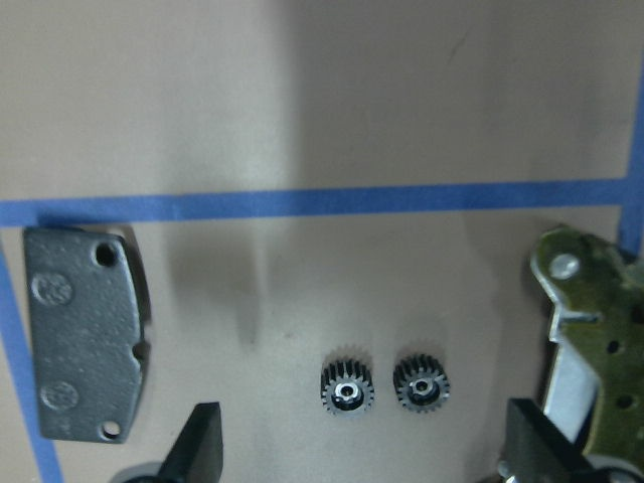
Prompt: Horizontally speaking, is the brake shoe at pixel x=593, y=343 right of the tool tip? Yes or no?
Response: Yes

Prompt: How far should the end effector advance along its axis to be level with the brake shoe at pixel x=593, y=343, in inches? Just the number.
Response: 0.6

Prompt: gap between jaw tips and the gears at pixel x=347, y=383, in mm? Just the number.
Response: 29

